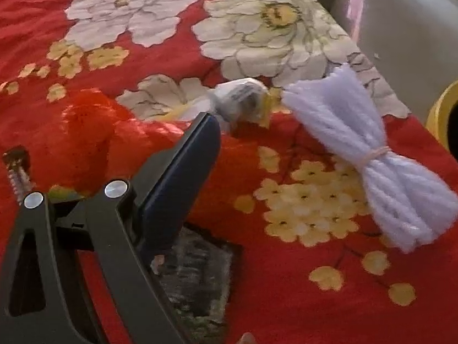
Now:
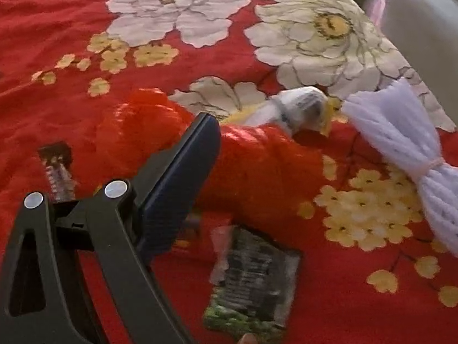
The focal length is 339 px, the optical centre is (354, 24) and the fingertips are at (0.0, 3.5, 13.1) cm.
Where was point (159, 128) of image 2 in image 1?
[96, 127]
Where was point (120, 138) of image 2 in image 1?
[66, 139]
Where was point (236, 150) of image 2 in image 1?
[167, 144]
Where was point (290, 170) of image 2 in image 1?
[223, 163]
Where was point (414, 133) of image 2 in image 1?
[356, 121]
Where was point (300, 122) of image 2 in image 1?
[236, 114]
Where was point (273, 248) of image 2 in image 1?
[208, 243]
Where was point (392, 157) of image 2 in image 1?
[334, 147]
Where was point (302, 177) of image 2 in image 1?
[237, 170]
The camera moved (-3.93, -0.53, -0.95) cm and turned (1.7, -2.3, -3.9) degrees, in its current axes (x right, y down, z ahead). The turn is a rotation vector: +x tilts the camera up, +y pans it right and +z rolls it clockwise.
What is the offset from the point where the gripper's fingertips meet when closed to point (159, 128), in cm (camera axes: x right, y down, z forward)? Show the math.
Same point in image 1: (96, 127)
Lens distortion: too large to triangulate
Estimated depth ≈ 17.1 cm
Right of the camera ≈ -11.6 cm
Down from the camera ≈ 6.2 cm
Offset = (right, down, depth) - fingertips = (-11.6, 6.2, 17.1) - (0.0, 3.5, 13.1) = (-11.6, 2.7, 4.0) cm
Would closing now pinch that exact spot? no
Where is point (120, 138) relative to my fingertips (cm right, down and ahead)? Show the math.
Same point in image 1: (66, 139)
Lens distortion: too large to triangulate
Estimated depth ≈ 16.3 cm
Right of the camera ≈ -14.4 cm
Down from the camera ≈ 7.0 cm
Offset = (right, down, depth) - fingertips = (-14.4, 7.0, 16.3) - (0.0, 3.5, 13.1) = (-14.4, 3.5, 3.2) cm
Would closing now pinch that exact spot? no
